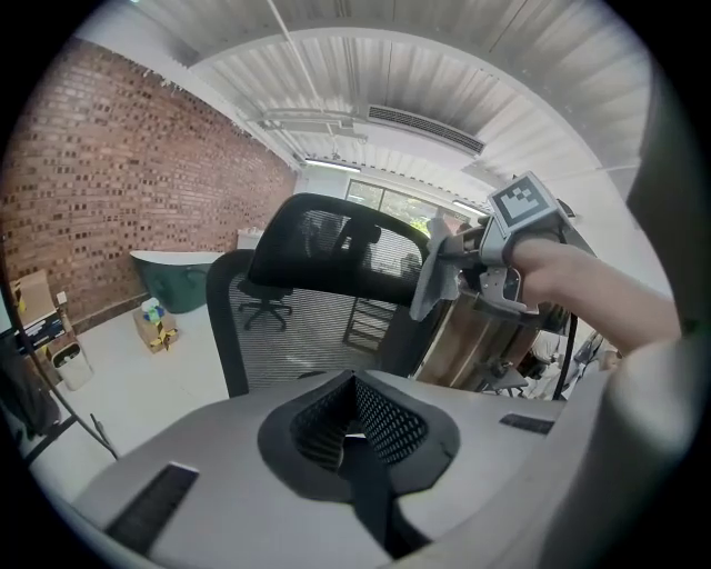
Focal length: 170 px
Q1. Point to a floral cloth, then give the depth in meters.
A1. I can't answer that: there isn't a floral cloth in the photo.

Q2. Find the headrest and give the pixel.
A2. <332, 247>

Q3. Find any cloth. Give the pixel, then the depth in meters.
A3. <432, 277>, 0.257 metres

